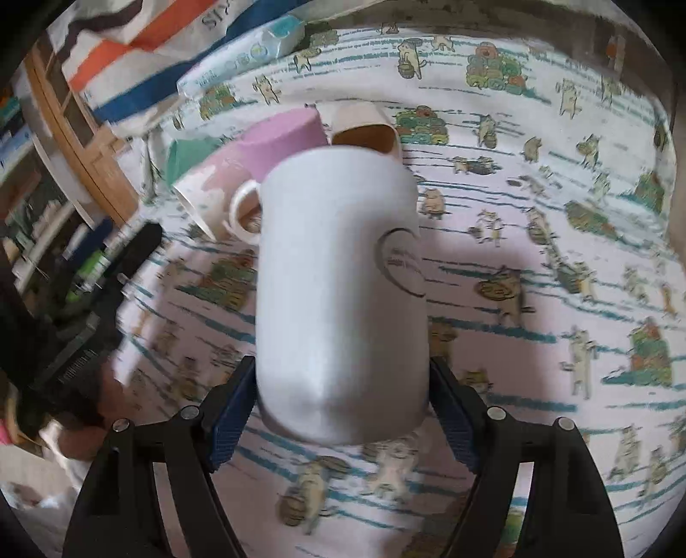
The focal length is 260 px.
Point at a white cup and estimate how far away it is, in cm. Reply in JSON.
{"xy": [338, 300], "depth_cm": 8.4}
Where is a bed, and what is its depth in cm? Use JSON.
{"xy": [557, 300], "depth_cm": 14.5}
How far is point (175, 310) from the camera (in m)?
0.225
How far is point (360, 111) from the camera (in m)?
0.240
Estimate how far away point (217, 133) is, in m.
0.346
